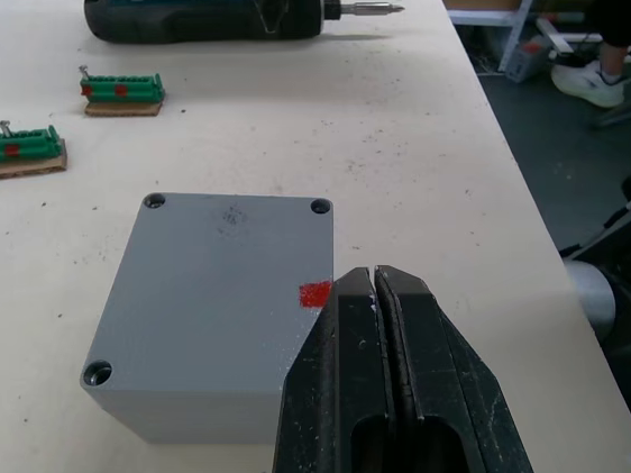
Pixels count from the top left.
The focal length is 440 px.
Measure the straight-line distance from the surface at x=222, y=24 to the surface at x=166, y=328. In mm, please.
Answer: About 264 millimeters apart.
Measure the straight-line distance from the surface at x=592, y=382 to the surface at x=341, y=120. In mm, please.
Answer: About 202 millimeters apart.
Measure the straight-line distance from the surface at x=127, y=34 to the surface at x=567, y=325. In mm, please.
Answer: About 338 millimeters apart.
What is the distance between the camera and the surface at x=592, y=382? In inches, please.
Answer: It's 7.3 inches away.
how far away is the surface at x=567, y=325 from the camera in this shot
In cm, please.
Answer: About 20.2 centimeters from the camera.
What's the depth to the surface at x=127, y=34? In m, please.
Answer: It's about 0.323 meters away.
